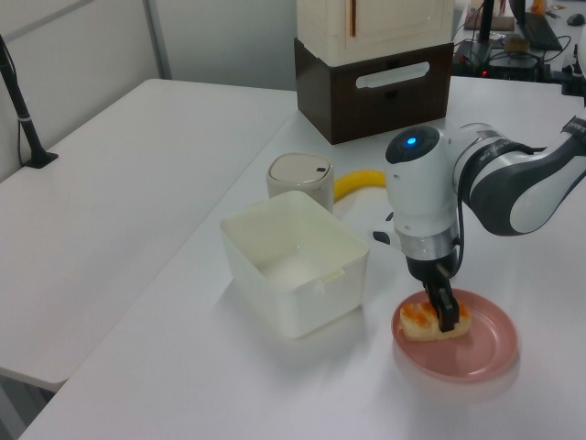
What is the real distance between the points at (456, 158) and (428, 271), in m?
0.178
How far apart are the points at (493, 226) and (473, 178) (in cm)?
6.5
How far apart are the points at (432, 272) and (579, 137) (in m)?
0.271
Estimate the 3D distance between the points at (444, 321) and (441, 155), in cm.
27.9
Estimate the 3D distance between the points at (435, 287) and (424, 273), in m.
0.033
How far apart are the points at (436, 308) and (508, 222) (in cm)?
24.8
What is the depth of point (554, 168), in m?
0.647
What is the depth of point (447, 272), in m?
0.813
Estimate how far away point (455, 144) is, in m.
0.712
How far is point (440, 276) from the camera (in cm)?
81.4
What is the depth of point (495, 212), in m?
0.663
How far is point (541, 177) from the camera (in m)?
0.647
